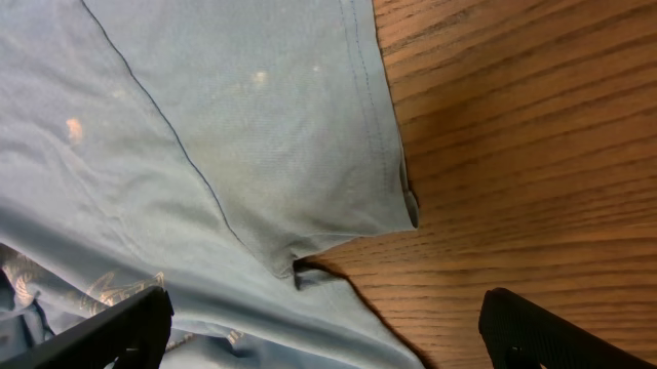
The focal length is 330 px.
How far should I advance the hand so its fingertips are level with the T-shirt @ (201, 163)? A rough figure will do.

12 centimetres

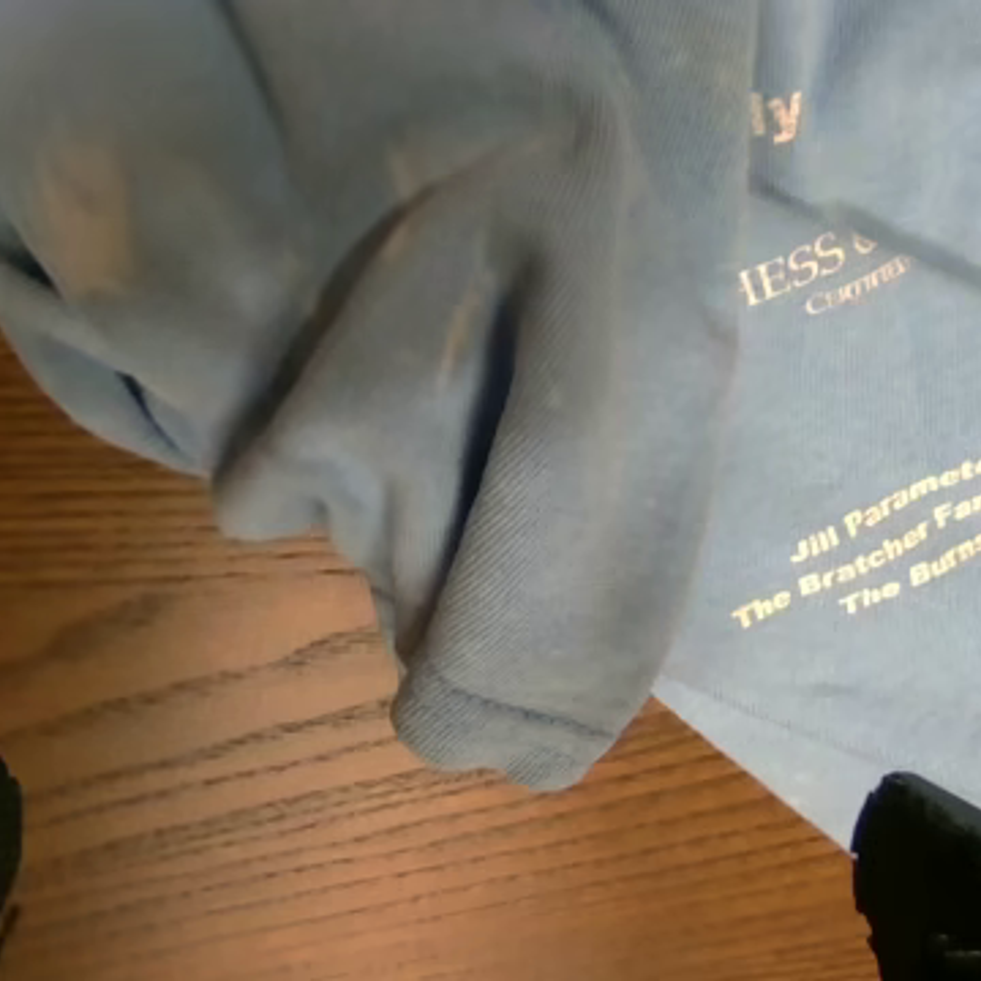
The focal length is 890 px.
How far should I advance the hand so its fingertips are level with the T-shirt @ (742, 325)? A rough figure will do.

8 centimetres

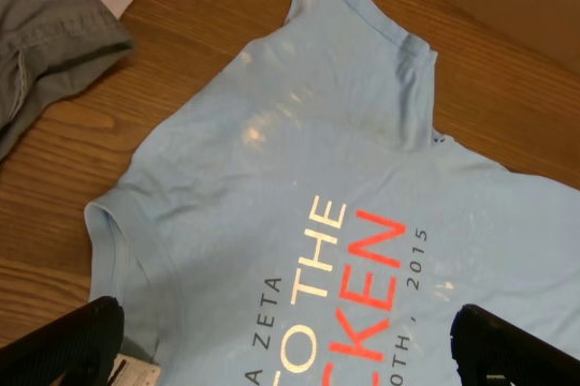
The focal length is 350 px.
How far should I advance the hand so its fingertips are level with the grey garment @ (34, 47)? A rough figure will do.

16 centimetres

